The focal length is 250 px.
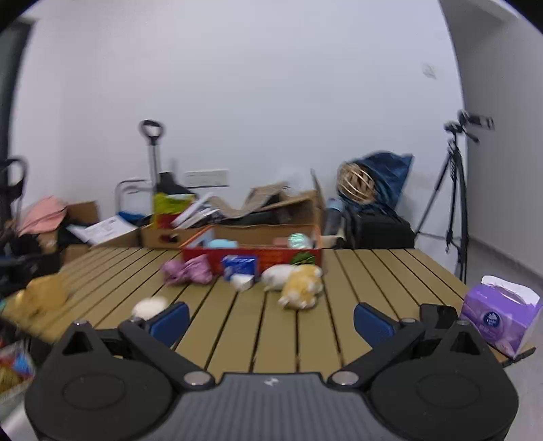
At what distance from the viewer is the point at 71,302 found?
0.43 m

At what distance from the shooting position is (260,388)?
52 mm

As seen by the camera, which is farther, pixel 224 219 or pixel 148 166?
pixel 148 166

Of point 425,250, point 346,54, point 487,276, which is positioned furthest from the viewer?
point 425,250

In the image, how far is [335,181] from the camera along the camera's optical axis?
125.0 cm

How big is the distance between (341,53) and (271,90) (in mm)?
458

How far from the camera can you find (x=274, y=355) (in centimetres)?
32.2

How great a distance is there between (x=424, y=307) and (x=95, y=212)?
1.85 metres

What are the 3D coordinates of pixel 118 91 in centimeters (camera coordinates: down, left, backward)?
(-99.8, 99.5, -118.3)

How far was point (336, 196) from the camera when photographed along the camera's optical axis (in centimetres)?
127.1

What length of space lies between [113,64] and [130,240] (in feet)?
4.22

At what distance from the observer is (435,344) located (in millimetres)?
72

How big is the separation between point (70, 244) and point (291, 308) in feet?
3.30

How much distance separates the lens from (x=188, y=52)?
1095 mm

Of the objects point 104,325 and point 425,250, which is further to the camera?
point 425,250

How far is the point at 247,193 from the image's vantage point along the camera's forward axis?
132.0 cm

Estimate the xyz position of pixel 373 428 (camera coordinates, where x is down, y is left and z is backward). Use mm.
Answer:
(37, -20, -38)

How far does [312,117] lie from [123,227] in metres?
1.11

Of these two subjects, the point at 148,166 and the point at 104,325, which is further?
the point at 148,166

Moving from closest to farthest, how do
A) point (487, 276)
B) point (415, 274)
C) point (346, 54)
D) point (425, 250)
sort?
point (487, 276), point (415, 274), point (346, 54), point (425, 250)

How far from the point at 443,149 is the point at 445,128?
31.6 centimetres

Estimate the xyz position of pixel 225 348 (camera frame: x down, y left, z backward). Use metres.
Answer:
(0.148, 0.068, -0.338)

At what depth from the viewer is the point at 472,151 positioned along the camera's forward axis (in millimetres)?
1681
